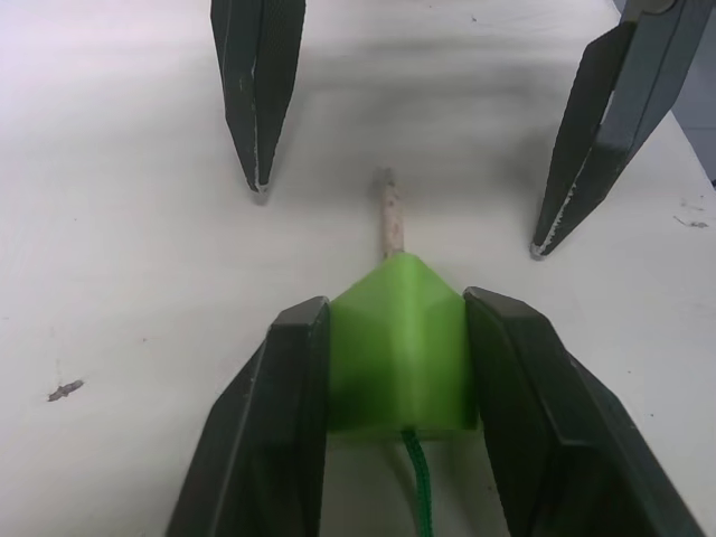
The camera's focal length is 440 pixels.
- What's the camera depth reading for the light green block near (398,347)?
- The light green block near (398,347) sits about 3 in away.
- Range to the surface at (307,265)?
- Around 5 in.
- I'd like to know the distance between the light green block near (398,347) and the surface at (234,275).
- My estimate is 2 in.
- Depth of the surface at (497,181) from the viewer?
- Roughly 5 in from the viewpoint.
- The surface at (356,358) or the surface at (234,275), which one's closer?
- It looks like the surface at (356,358) is nearer.
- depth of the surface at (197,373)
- Around 4 in.
